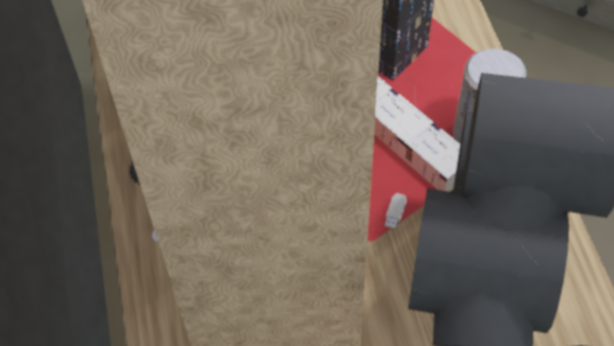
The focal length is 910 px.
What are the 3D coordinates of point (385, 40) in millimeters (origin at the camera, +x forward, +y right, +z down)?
(1139, 95, -162)

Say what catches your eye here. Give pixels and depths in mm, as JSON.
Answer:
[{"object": "plug", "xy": [395, 211], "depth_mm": 1066}, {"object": "box", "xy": [415, 138], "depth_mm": 1091}]

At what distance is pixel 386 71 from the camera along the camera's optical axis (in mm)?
1182

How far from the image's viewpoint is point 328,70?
0.543 m

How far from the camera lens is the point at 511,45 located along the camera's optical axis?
243.2 centimetres

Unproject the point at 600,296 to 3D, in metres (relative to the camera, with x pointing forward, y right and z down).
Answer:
(1.011, 0.313, 0.133)

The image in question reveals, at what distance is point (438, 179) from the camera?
1077 mm

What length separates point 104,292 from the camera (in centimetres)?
204.8

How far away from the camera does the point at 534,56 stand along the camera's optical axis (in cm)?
241.0

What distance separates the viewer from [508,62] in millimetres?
1040

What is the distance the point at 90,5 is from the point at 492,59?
2.120 feet

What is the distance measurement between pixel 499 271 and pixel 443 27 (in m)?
0.615

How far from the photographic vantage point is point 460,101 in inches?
42.16
